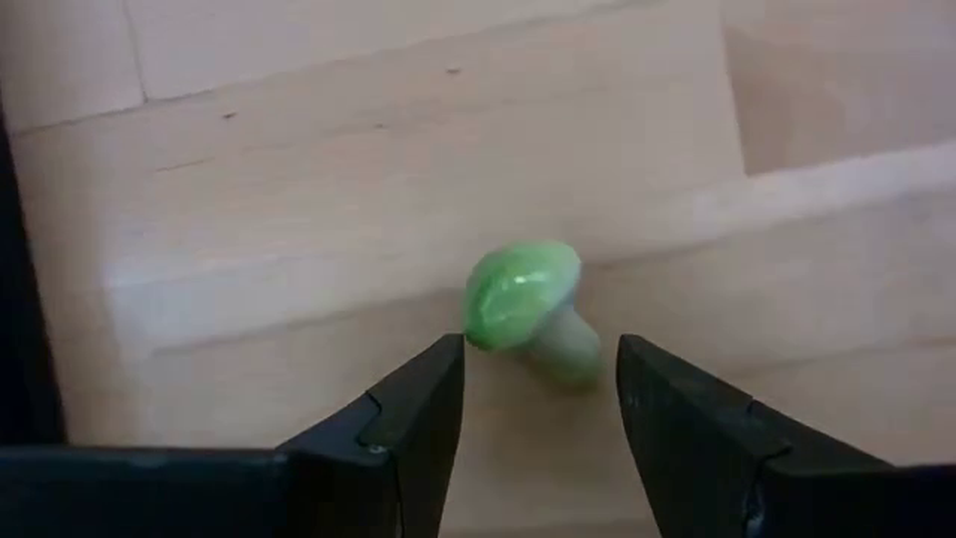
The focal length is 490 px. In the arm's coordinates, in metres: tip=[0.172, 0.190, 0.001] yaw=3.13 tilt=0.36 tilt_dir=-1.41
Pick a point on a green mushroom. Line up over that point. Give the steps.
Green mushroom: pixel (526, 311)
Spot straight below the gripper: (526, 351)
Offset right in the image ≈ 0.000 m
Offset up in the image ≈ 0.011 m
Image right, in the arm's axes = (cos(yaw), sin(yaw)) = (cos(3.13), sin(3.13)) = (-1.000, 0.012)
Image up, in the arm's axes = (-sin(yaw), cos(yaw)) = (-0.012, -1.000)
Move = offset right × image right + offset up × image up = 0.000 × (-1.000, 0.012) + 0.011 × (-0.012, -1.000) = (0.000, -0.011) m
New position = tip + move = (0.172, 0.190) + (0.000, -0.011) = (0.172, 0.179) m
Distance to move = √(0.000² + (-0.011)²) = 0.011 m
Lined up before the move (within 0.02 m)? 0.011 < 0.02, so yes
